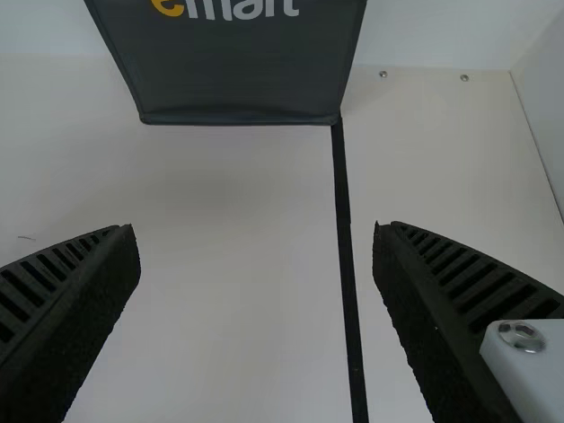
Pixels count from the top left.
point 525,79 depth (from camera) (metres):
0.573
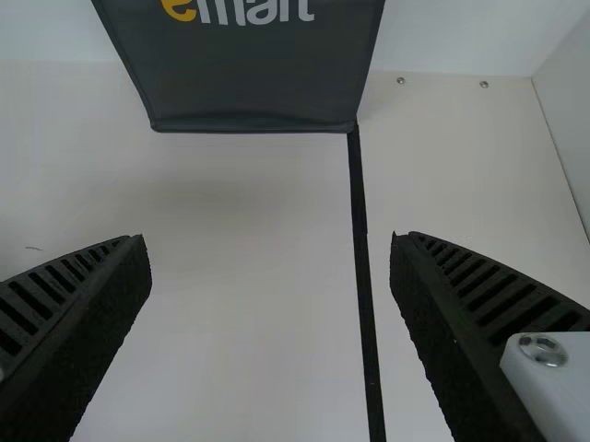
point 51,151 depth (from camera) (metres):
0.502
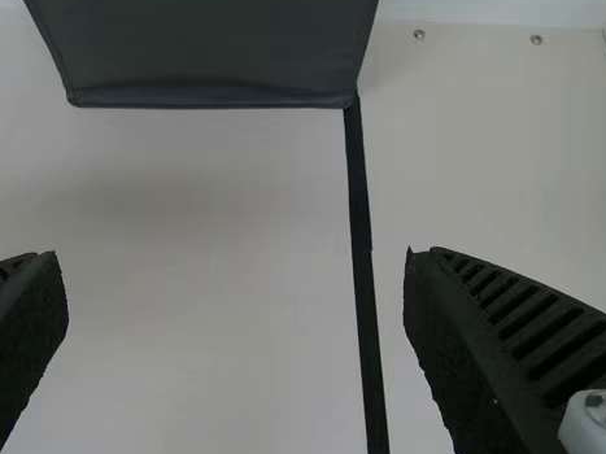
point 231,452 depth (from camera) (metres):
0.390
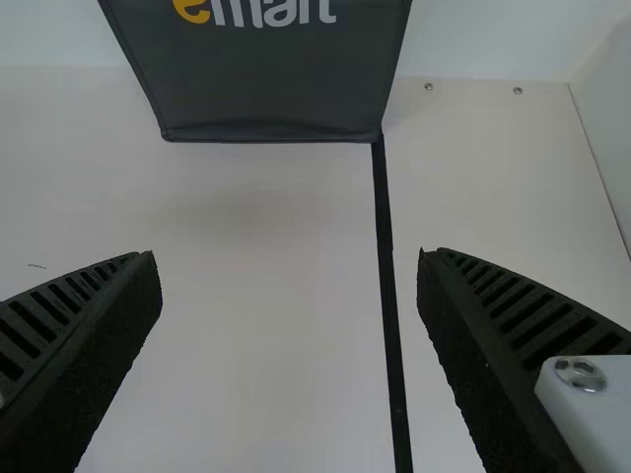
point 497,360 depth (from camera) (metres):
0.072
